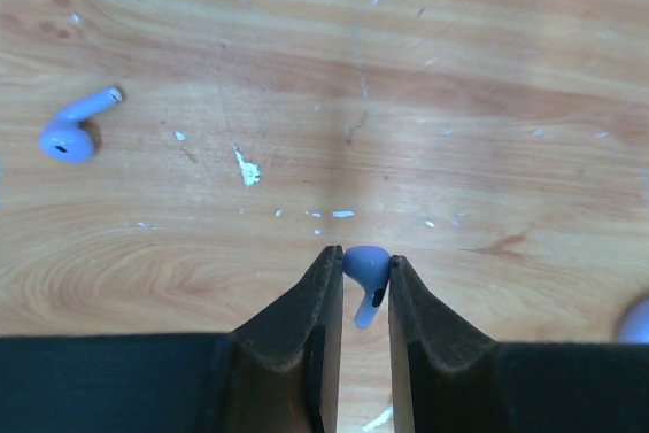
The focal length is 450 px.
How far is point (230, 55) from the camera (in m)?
0.164
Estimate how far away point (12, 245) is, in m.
0.176
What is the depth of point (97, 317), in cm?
19.0
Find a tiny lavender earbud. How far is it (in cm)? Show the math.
Location: (66, 141)
Edge pixels: (59, 159), (94, 94)
Apparent size = sqrt((94 - 59)^2 + (159 - 94)^2) = 74 px
Physical size ≈ 2.7 cm
Depth = focal length * physical size / apparent size = 450 * 2.7 / 74 = 16.4 cm
